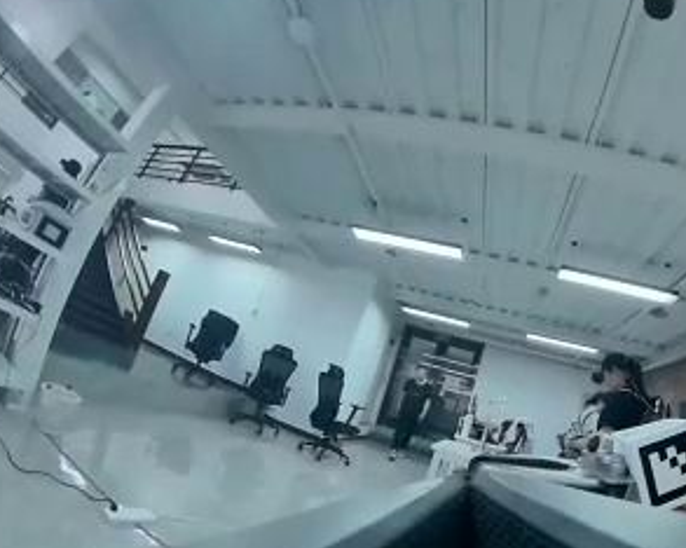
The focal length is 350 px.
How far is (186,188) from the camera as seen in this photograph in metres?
5.66

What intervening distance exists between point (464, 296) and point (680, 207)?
10.258ft

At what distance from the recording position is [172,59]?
2.91m

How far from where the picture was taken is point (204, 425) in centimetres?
395.2

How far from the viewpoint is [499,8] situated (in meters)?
1.49

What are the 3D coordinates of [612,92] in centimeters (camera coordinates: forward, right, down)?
(151.8, 145.4, -110.3)

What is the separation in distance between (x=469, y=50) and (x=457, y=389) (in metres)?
4.11

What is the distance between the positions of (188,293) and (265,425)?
2.39 meters

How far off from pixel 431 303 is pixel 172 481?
3.65 metres

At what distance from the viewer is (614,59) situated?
135.4 cm

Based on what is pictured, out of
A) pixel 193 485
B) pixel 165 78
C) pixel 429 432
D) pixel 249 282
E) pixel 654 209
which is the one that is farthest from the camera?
pixel 249 282

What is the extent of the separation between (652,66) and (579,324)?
385.0cm

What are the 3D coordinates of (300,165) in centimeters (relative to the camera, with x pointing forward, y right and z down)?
(377.6, -46.6, -113.5)

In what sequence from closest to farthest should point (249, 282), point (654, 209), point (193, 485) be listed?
point (654, 209) → point (193, 485) → point (249, 282)

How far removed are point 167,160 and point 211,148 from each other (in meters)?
3.88

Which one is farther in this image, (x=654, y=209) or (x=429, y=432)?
(x=429, y=432)

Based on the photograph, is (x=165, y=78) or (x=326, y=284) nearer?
(x=165, y=78)

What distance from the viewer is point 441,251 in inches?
131.64

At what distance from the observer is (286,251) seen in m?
5.35

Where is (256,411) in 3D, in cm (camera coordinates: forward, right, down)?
(463.3, -120.0, 177.2)

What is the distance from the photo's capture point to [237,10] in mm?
2257

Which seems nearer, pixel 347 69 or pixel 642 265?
pixel 347 69

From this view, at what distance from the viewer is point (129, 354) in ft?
17.11
